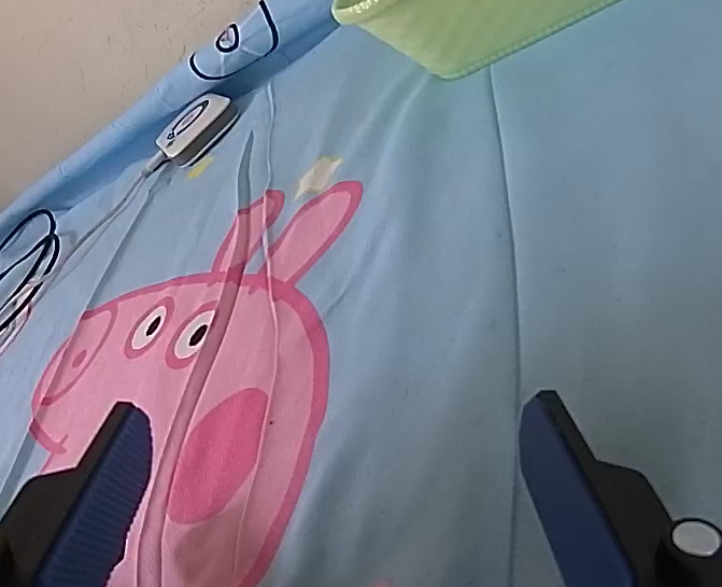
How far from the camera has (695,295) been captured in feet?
0.42

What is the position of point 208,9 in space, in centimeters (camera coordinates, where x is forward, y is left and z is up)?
(46.3, 11.7, 21.8)

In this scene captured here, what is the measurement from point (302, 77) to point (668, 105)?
10.60 inches

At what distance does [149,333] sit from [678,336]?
9.09 inches

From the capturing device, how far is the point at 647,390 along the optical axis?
123mm

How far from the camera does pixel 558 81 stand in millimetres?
218

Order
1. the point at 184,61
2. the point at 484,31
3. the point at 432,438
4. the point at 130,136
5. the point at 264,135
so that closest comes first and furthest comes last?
the point at 432,438 < the point at 484,31 < the point at 264,135 < the point at 184,61 < the point at 130,136

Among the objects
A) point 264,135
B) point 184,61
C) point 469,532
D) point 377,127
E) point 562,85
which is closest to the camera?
point 469,532

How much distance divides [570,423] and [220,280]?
203 millimetres

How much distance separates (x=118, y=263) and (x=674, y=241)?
0.33 m

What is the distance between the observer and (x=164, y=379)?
25.3 centimetres

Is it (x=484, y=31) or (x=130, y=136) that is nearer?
(x=484, y=31)

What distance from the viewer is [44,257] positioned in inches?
20.52

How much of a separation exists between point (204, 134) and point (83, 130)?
0.642ft

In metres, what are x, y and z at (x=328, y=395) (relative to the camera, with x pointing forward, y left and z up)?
(0.185, 0.009, -0.029)

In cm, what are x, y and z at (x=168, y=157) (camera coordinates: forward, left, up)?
(43.8, 13.4, 9.4)

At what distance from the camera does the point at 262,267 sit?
26.2 cm

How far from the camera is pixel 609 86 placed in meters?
0.20

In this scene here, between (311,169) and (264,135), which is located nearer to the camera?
(311,169)

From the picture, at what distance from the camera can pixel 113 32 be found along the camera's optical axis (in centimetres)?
47.9

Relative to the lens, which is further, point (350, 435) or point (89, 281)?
point (89, 281)

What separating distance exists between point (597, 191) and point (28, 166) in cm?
57.4

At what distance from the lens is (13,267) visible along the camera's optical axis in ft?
1.85
